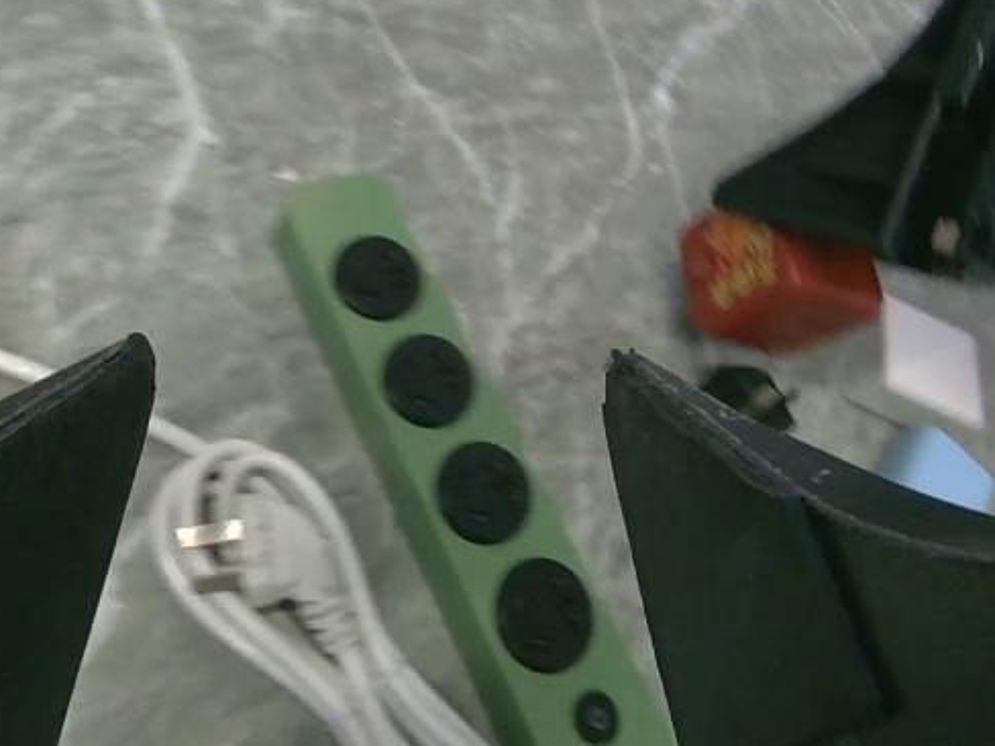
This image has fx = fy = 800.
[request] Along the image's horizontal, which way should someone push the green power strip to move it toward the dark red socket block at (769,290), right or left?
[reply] Right.
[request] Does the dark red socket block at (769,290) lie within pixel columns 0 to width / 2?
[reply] No.
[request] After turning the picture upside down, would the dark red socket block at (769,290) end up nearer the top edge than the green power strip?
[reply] No.
